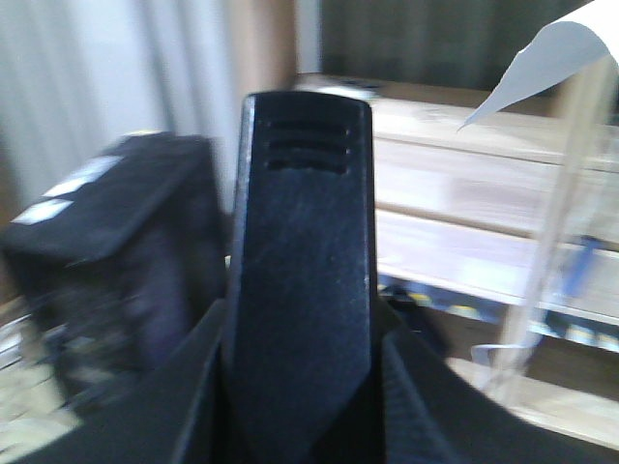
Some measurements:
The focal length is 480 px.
distance from camera to the point at column 148, row 35?
1) 139cm
2) 948cm
3) 500cm
4) 264cm
Answer: 1) 139cm
How far away does the point at column 212, row 318 sit from the point where this was shot?
1) 11cm
2) 17cm
3) 28cm
4) 44cm
Answer: 1) 11cm
Which lies at the greater depth: the point at column 325, row 139 or the point at column 373, row 14?
1) the point at column 373, row 14
2) the point at column 325, row 139
Answer: 1) the point at column 373, row 14
What's the depth of the point at column 233, row 408 in this frame?
1) 9cm
2) 6cm
Answer: 1) 9cm
what is distance of the point at column 155, row 20 to the camera
1) 72cm
2) 136cm
3) 39cm
Answer: 2) 136cm
